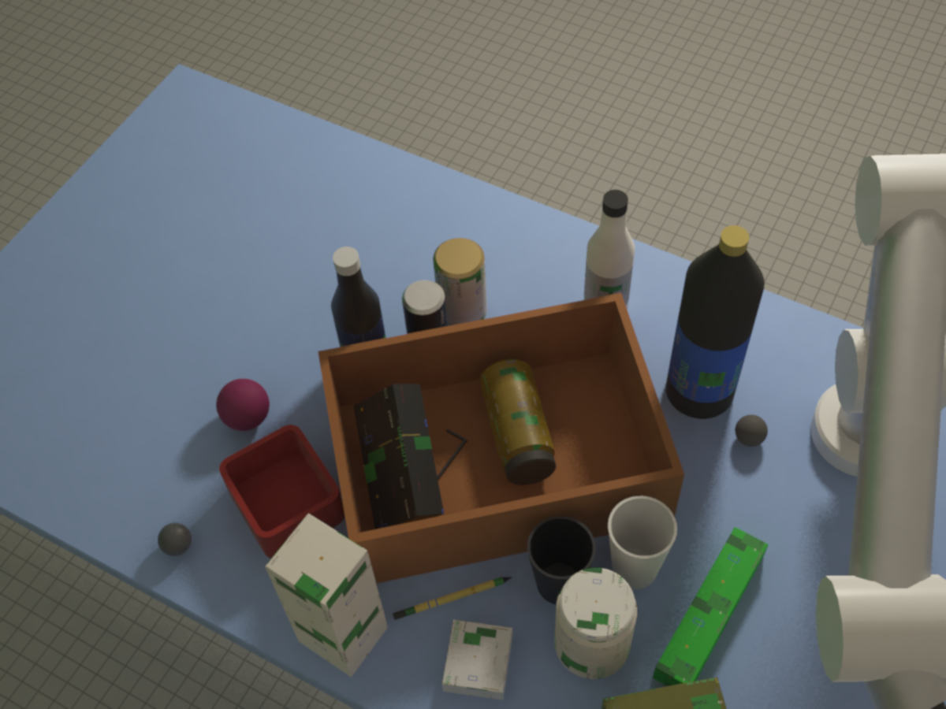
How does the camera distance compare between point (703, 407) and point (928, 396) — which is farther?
point (703, 407)

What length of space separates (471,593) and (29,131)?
200.4 centimetres

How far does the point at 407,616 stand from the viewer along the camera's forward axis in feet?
4.540

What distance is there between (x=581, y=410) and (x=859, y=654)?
538mm

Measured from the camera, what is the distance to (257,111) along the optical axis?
1.846m

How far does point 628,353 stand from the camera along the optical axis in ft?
4.776

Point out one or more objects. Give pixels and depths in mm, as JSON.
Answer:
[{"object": "jar", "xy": [518, 421], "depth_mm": 1442}, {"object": "bottle", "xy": [714, 327], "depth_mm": 1348}]

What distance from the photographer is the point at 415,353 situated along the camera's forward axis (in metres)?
1.477

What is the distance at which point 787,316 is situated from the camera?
62.88 inches

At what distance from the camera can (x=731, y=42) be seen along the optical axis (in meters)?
2.958

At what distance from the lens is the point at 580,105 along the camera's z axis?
2856 mm

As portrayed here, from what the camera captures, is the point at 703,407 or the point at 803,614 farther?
the point at 703,407

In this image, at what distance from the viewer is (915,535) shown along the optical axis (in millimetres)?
1109

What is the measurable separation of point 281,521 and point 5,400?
0.423 metres

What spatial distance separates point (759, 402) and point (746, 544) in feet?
0.722

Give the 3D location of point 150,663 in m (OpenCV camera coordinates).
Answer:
(-0.574, 0.552, 2.132)

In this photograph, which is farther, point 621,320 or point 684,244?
point 684,244

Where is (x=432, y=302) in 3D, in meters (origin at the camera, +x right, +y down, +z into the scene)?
(-0.050, -0.064, 1.466)
